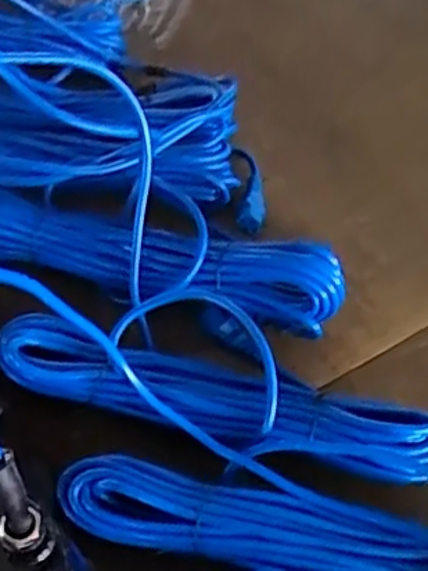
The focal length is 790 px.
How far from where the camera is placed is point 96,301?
2.268 feet

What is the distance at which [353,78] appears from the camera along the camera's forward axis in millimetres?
859

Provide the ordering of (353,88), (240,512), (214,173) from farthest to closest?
1. (353,88)
2. (214,173)
3. (240,512)

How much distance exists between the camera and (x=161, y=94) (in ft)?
2.634

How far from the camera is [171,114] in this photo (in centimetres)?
77.5

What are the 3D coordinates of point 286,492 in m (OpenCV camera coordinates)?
(0.050, 0.145, 0.543)

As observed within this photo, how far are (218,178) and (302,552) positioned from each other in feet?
1.202

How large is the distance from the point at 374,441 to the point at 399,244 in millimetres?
239

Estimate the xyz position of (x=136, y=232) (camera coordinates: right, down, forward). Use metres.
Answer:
(-0.065, -0.044, 0.664)

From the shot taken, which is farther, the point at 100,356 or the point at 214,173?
the point at 214,173

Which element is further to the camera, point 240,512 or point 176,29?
point 176,29

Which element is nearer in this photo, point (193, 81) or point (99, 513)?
point (99, 513)

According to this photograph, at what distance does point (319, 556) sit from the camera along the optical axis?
20.83 inches

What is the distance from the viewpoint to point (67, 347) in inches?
24.25

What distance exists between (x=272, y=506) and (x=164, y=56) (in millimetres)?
587

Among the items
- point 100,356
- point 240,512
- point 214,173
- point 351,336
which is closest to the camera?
point 240,512

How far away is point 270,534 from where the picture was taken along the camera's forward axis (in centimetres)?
53.1

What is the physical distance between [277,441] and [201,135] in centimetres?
31.7

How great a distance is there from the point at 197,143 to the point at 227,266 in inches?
6.03

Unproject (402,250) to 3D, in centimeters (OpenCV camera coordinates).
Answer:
(17.6, -3.2, 74.0)

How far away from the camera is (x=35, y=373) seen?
0.596 metres

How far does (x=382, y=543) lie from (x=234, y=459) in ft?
0.384

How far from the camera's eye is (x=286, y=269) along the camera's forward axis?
2.103 feet
